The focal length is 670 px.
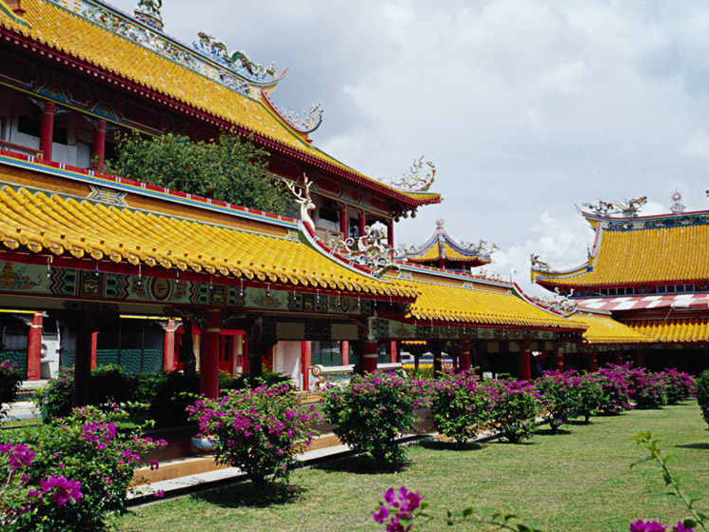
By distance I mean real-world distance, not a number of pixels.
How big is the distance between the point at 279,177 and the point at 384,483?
12.0 metres

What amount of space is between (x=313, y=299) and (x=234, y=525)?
4541 millimetres

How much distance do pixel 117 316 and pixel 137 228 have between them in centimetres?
240

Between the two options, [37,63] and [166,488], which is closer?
[166,488]

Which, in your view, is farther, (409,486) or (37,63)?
(37,63)

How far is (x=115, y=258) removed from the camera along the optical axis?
691cm

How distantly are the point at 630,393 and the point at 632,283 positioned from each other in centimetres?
1341

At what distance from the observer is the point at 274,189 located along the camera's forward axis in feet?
61.5

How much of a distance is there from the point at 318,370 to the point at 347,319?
12.2 m

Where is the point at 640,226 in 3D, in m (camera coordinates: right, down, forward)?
(15.61, -2.21, 37.81)

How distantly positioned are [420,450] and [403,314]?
2.55m

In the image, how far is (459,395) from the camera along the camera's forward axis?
13.0m

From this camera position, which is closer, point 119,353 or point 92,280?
point 92,280

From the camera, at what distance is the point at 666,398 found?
23.6 m

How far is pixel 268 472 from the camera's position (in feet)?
28.1

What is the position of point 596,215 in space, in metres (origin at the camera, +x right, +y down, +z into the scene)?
(13.60, -2.91, 38.71)

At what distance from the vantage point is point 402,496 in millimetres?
2564

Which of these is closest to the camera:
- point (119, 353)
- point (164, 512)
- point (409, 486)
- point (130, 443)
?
point (130, 443)

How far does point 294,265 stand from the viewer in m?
10.5

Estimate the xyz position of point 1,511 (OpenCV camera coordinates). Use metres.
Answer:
(-2.52, 1.74, 4.82)

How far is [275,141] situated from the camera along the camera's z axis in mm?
20542

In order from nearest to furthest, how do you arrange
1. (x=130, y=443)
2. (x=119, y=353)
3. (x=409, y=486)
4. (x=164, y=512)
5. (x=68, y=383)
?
(x=130, y=443) < (x=164, y=512) < (x=409, y=486) < (x=68, y=383) < (x=119, y=353)

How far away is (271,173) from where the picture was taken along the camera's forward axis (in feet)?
70.9
